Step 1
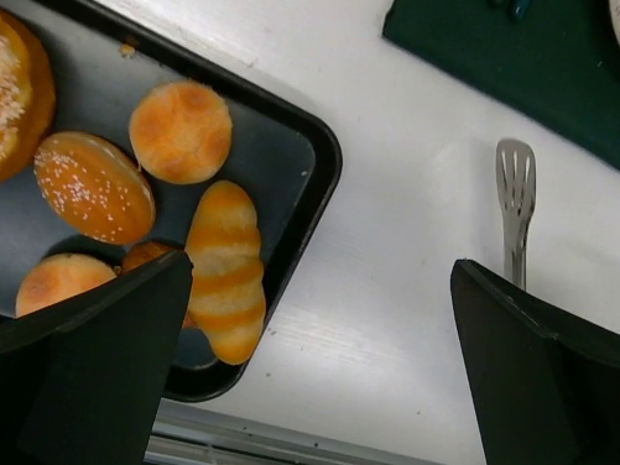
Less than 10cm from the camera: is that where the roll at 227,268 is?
no
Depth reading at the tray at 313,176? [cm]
37.7
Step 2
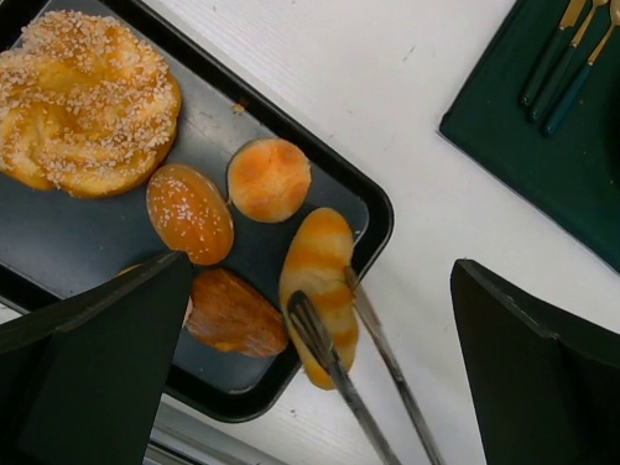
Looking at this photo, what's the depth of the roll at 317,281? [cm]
34.9
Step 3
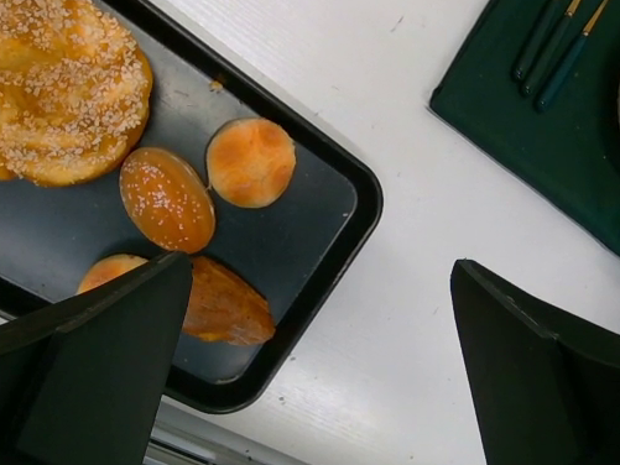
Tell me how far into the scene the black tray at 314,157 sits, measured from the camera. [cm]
40.3
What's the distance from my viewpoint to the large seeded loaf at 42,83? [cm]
30.6
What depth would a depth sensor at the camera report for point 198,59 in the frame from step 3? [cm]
35.8
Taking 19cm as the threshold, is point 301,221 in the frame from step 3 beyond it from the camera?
yes
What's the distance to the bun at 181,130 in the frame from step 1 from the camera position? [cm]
31.3
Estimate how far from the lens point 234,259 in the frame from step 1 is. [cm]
33.8
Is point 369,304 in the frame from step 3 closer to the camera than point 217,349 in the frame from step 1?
no
